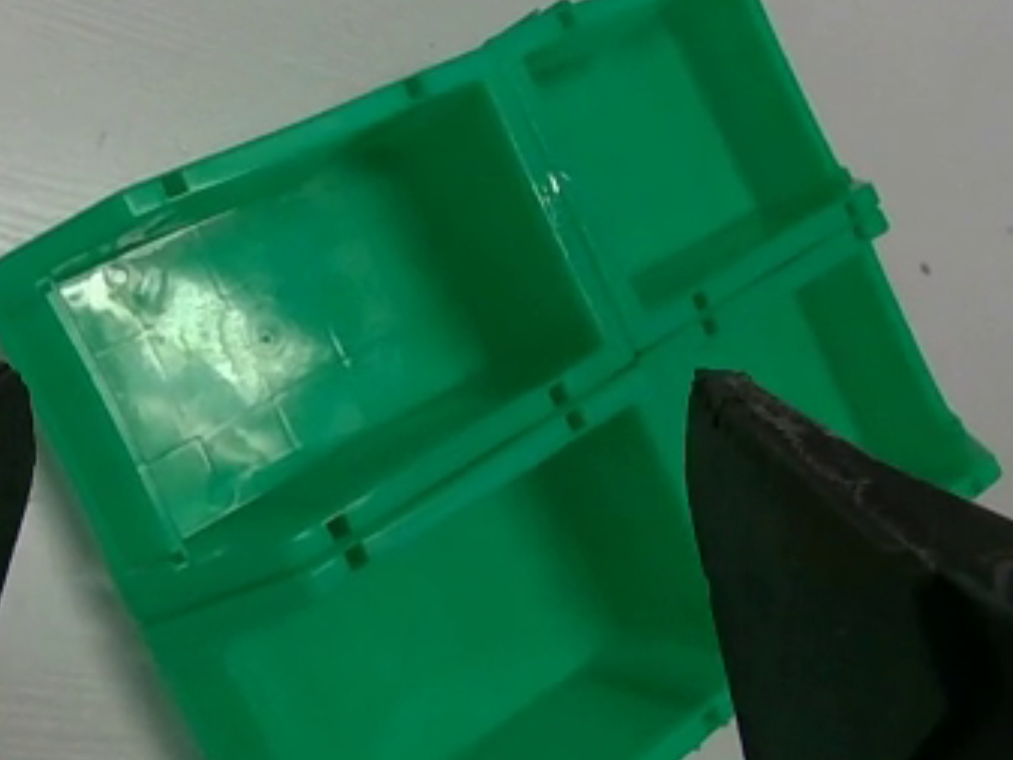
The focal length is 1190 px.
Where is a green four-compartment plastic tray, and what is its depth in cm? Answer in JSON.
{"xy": [362, 367], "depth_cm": 44.0}
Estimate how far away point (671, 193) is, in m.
0.522
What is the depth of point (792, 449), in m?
0.112
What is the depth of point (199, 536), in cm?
39.1
